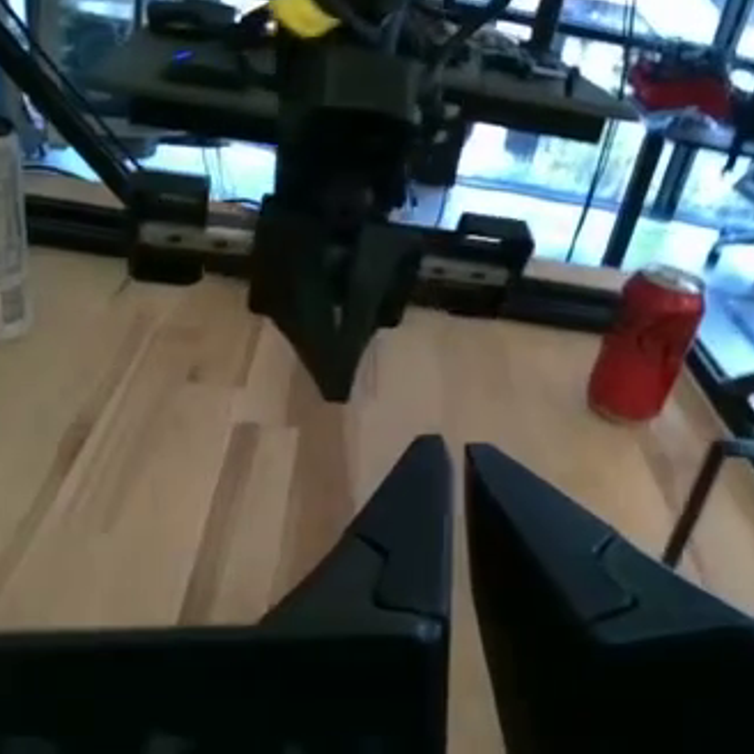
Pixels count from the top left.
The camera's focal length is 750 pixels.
distance camera to the red can (centimeters): 56.6
the red can grip opening (centimeters): 5.8
approx. length of the red can (centimeters): 12.7
